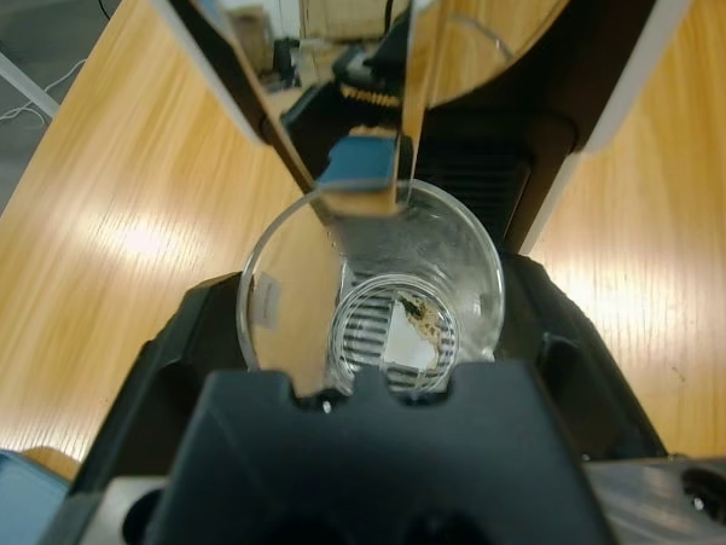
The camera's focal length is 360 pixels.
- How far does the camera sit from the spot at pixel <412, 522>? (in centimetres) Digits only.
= 4.0
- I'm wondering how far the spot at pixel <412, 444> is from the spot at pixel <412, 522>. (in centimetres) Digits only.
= 0.9
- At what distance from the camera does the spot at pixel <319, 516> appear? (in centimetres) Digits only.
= 4.1
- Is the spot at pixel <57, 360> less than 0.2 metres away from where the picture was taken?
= No
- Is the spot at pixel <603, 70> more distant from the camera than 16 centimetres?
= No
